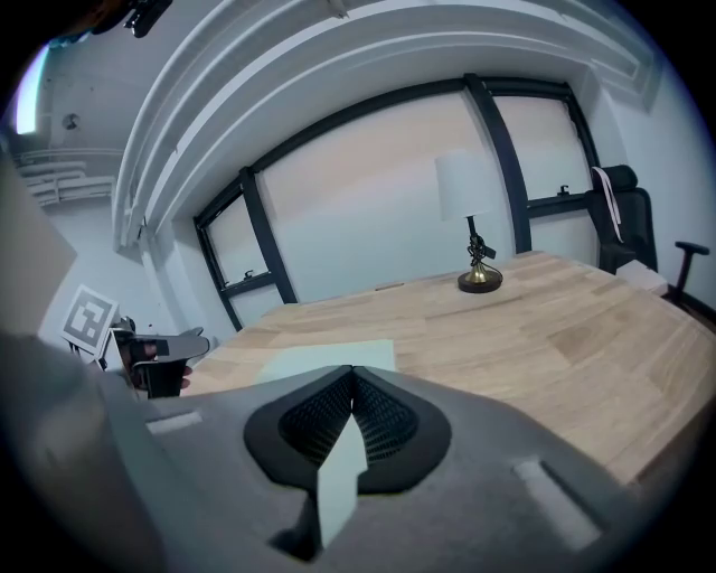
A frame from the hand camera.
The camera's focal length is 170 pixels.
The z-distance from the camera to the lamp at (470, 185) is 30.9 centimetres.
The z-distance from the camera to pixel (327, 245) is 108.1 centimetres.
The z-distance from the camera to the folder at (337, 357) is 27.3 centimetres.
The z-distance from the camera to pixel (402, 158) is 79.8 centimetres.
The z-distance from the camera to pixel (225, 303) is 147.5 centimetres.
The z-distance from the camera to pixel (503, 243) is 79.6 centimetres.
The lamp at (470, 185) and pixel (503, 243) sit about 77.6 centimetres from each other.
